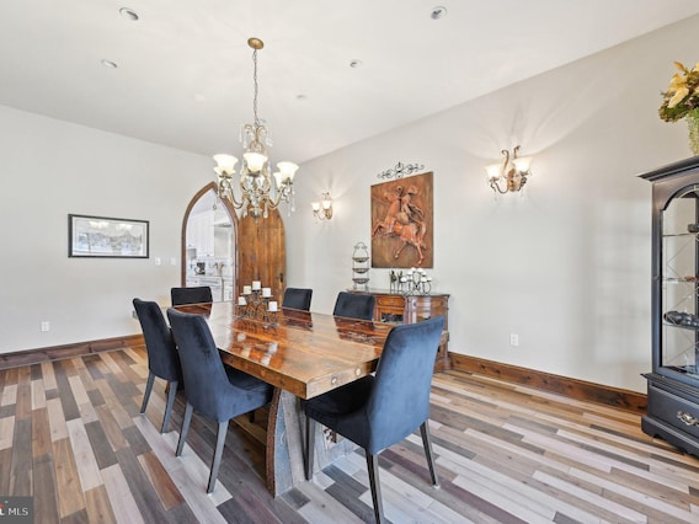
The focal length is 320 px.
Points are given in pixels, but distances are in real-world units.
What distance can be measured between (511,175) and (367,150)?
6.74 ft

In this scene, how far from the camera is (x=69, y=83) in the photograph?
3.06 metres

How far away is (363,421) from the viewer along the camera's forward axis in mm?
1440

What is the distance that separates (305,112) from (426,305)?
2615 millimetres

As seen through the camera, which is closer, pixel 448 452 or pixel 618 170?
pixel 448 452

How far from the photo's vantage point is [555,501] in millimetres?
1652

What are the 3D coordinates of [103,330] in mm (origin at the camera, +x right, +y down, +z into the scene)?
(-3291, 916, 4197)

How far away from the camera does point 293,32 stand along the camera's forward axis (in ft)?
7.98

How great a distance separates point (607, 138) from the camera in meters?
2.74

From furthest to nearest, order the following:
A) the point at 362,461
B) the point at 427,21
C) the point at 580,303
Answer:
the point at 580,303 > the point at 427,21 > the point at 362,461

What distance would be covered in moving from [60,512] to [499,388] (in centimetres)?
324

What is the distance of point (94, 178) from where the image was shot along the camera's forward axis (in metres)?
4.13

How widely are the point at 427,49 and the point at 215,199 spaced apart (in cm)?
485

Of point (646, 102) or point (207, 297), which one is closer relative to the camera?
point (646, 102)

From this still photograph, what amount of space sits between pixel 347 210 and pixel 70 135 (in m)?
3.69

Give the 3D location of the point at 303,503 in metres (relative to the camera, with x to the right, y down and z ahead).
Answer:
(-0.24, 1.22, 1.61)

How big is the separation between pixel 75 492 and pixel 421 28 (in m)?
3.64

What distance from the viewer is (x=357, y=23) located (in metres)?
2.36

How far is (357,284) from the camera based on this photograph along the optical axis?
14.5 feet

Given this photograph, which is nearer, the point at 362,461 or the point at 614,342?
the point at 362,461

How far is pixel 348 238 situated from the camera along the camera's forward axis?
190 inches

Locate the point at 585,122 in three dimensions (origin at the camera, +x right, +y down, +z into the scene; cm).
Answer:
(206, -122, 285)

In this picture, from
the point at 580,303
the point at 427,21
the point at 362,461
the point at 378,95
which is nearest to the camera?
the point at 362,461
